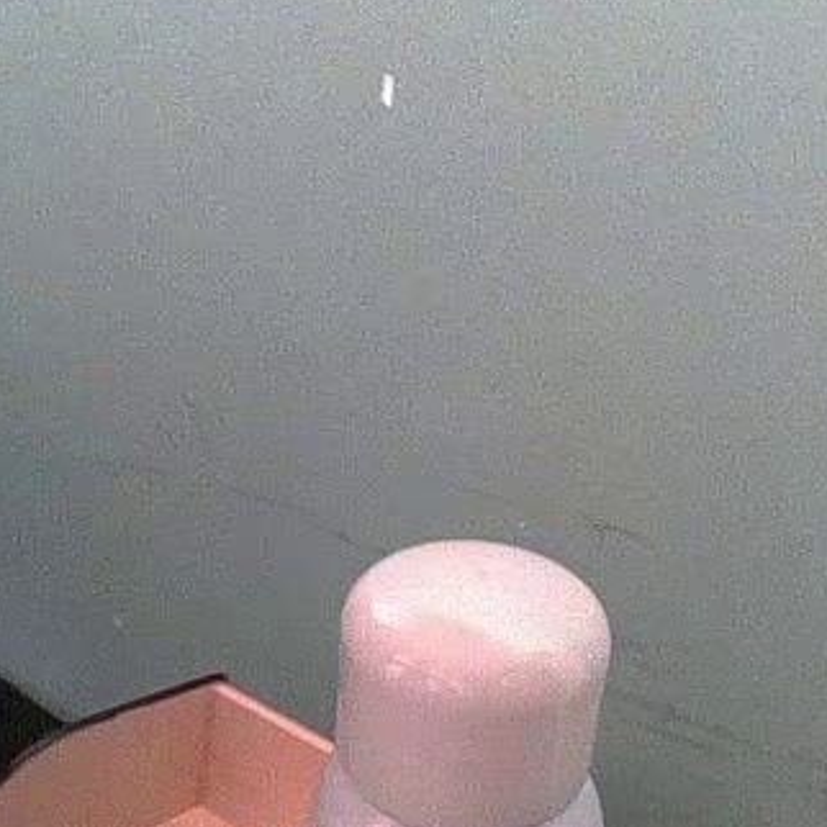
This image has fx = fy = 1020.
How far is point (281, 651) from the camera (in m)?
0.49
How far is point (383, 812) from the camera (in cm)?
12.4
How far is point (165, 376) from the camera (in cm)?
50.8
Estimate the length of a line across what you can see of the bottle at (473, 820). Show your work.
Physical size ≈ 3.8 cm
Edges: (315, 815), (602, 825)
Size in the image = √((602 - 315)² + (825 - 815)²) = 287 px
